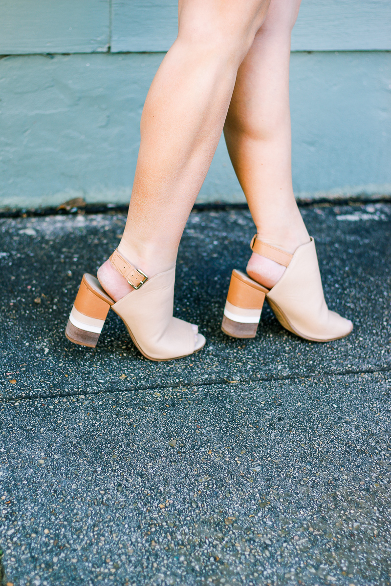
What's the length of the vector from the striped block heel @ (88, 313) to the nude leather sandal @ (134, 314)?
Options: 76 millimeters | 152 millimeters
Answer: 76 millimeters
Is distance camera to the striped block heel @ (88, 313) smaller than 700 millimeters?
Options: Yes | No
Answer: No
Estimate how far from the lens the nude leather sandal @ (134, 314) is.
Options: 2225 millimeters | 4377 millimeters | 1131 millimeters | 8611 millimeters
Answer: 1131 millimeters
